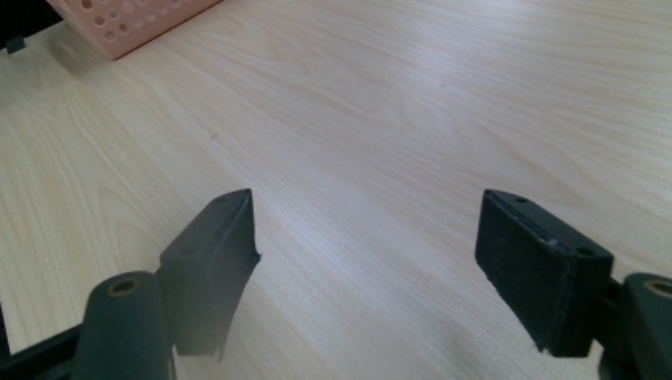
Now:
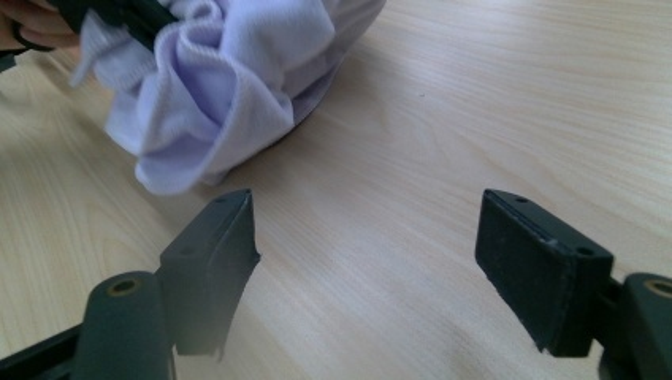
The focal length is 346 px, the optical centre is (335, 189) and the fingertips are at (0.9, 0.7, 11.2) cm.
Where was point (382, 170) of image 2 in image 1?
[403, 160]
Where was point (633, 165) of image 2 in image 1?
[664, 160]
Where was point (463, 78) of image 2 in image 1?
[485, 68]
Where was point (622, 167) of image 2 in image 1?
[653, 161]
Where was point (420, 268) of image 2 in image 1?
[444, 260]
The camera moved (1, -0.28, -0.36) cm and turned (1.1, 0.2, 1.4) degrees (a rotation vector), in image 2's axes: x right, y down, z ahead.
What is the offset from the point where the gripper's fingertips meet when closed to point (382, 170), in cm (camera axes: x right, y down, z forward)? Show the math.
Match in image 1: (403, 160)
Lens distortion: small
Corrected for the turn = (403, 160) rotated by (-1.1, -0.2, -1.4) degrees = (401, 165)
Disparity in x = 401 - 382 = 19 px
Pixels from centre = 401 - 335 = 66 px
Depth = (focal length · move right - pixels from centre · move ahead) / disparity = (346 · 1 - 66 · (-0.36)) / 19 = (346 - (-23.76)) / 19 = 369.76 / 19 = 19.5 cm
Right of the camera = (x - centre x) · depth / focal length = (382 - 335) · 19.5 / 346 = 2.6 cm
Down from the camera = (y - centre y) · depth / focal length = (170 - 189) · 19.5 / 346 = -1.1 cm
From the fingertips = (right, down, depth) - fingertips = (2.6, -1.1, 19.5) - (0.9, 0.7, 11.2) = (1.7, -1.8, 8.3) cm
Is that point where the fingertips would close? no
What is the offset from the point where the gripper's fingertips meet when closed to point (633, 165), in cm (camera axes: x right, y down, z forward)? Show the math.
Match in image 1: (664, 160)
Lens distortion: small
Corrected for the turn = (664, 160) rotated by (-1.1, -0.2, -1.4) degrees = (660, 159)
Disparity in x = 660 - 633 = 27 px
Pixels from centre = 660 - 335 = 325 px
Depth = (focal length · move right - pixels from centre · move ahead) / disparity = (346 · 1 - 325 · (-0.36)) / 27 = (346 - (-117)) / 27 = 463 / 27 = 17.1 cm
Right of the camera ≈ 14.9 cm
Down from the camera ≈ -1.2 cm
From the fingertips = (right, down, depth) - fingertips = (14.9, -1.2, 17.1) - (0.9, 0.7, 11.2) = (14.0, -1.9, 5.9) cm
Is that point where the fingertips would close? no
